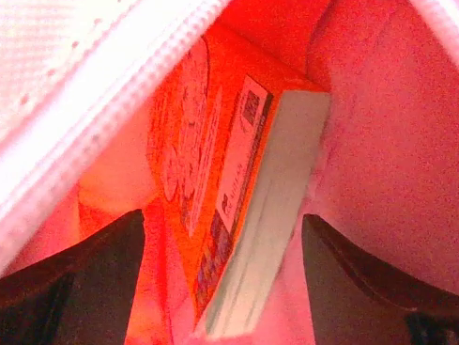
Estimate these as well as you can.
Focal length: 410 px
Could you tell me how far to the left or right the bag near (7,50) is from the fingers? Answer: Left by 1.3 inches.
